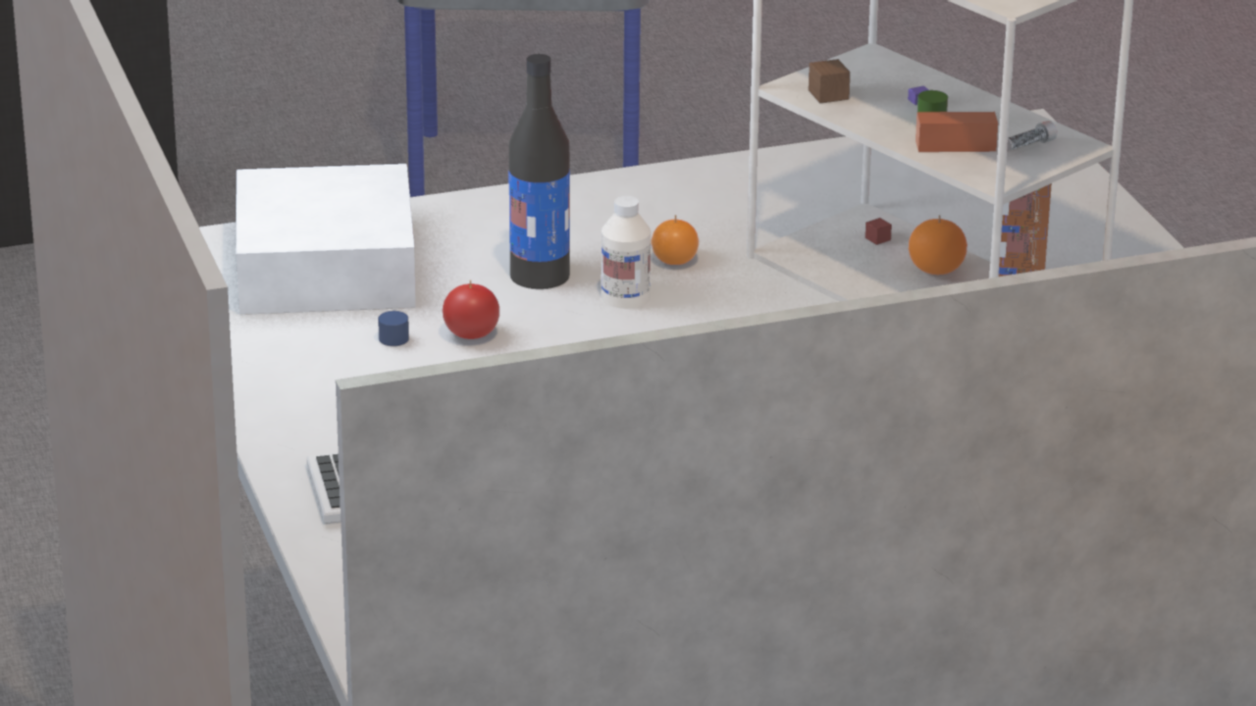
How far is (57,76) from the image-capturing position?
156.05 inches

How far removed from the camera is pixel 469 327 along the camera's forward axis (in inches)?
164.58

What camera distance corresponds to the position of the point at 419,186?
6.10 metres

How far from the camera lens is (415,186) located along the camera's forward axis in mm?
6100

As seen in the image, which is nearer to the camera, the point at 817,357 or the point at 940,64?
the point at 817,357

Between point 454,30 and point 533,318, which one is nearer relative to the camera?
point 533,318

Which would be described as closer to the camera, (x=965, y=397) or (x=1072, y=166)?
(x=965, y=397)

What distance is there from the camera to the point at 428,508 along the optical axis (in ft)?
11.12

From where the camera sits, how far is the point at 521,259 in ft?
14.15

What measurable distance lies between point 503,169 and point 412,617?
2977 mm

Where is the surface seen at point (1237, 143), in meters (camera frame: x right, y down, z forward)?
(1.148, -0.394, 6.478)

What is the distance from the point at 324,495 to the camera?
387.0 centimetres

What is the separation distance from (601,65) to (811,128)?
490mm

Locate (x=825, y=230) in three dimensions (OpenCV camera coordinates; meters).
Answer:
(0.256, -0.158, 4.454)

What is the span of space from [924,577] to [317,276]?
98.8 centimetres

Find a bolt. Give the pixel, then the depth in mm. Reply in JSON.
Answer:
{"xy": [1033, 135], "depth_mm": 4139}

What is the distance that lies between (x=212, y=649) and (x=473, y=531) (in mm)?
303

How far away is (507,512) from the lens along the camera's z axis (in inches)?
134.68
